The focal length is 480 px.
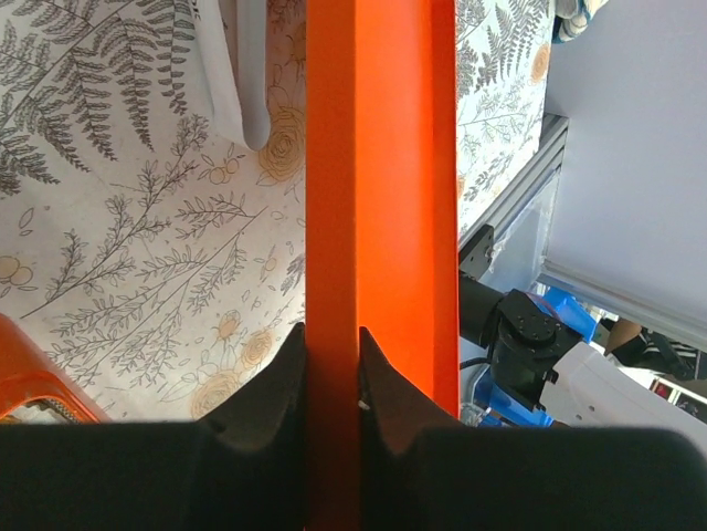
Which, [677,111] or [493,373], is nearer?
[493,373]

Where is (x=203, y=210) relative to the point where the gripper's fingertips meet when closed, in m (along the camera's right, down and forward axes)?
(-0.074, -0.050, 0.103)

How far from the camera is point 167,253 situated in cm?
24.4

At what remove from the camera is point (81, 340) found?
225 millimetres

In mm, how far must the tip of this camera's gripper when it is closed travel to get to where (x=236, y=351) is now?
186

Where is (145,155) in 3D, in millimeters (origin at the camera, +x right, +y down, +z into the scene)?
(-96, -50, 215)

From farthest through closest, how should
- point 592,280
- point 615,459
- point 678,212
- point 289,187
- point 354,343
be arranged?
point 592,280, point 678,212, point 289,187, point 354,343, point 615,459

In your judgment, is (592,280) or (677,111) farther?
(592,280)

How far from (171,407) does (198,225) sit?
0.119 meters

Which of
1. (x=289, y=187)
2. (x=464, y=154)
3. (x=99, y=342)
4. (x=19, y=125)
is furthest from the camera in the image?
(x=464, y=154)

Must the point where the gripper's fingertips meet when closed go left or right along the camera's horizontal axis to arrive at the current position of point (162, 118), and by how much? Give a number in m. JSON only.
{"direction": "left", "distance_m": 0.082}

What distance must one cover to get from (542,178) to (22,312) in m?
0.628

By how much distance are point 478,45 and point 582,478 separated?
0.432 m

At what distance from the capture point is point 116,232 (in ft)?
0.717

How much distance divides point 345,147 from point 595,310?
827 mm

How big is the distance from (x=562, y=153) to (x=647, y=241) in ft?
0.592

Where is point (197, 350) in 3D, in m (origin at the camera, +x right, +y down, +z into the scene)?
(-0.096, 0.052, 0.287)

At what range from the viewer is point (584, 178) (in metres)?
0.694

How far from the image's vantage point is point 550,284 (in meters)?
0.849

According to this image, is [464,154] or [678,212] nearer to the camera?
[464,154]

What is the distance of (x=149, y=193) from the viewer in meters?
0.224

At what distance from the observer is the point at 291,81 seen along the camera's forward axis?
10.40 inches

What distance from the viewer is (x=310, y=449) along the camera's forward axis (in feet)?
0.349

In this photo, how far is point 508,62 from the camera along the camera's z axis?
458 mm

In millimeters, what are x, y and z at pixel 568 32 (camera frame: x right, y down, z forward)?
(234, -253, 522)

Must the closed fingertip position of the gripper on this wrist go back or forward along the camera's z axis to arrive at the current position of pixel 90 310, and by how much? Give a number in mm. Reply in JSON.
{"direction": "forward", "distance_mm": 74}

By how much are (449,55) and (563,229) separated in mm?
581
